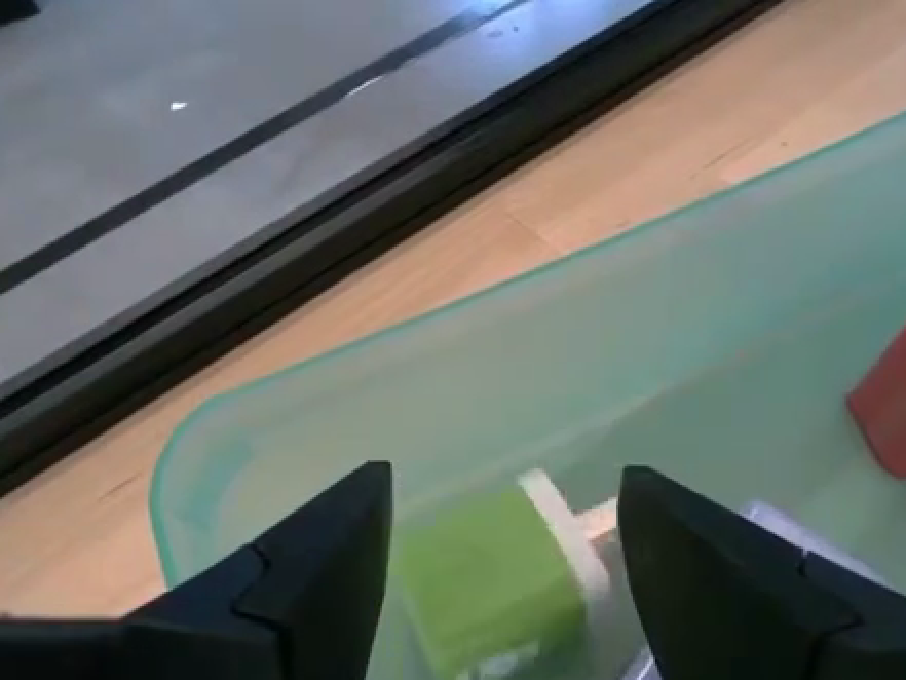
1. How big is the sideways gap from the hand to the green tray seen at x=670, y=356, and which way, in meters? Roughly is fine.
right 0.06
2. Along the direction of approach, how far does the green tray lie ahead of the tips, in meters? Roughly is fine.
0.09
